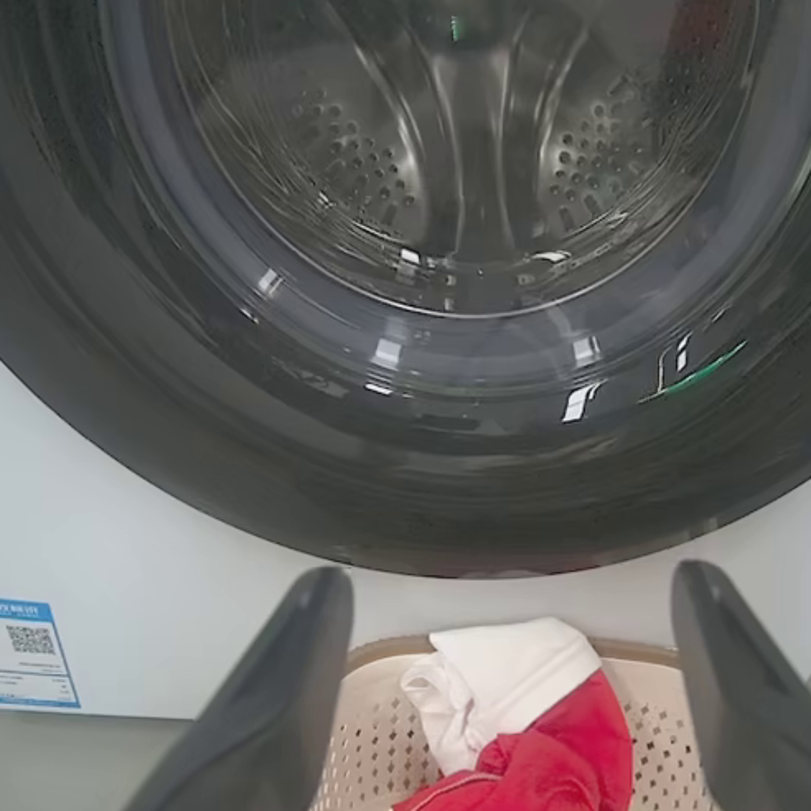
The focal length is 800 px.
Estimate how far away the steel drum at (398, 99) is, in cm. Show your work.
Physical size ~ 25.3 cm
Edges: (188, 99), (742, 99)
Size in the image = 742 - 188 = 554 px
Distance = focal length * physical size / size in the image = 800 * 25.3 / 554 = 36.5 cm
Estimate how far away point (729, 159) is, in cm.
37.1
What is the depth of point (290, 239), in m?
0.405
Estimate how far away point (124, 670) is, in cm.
54.3
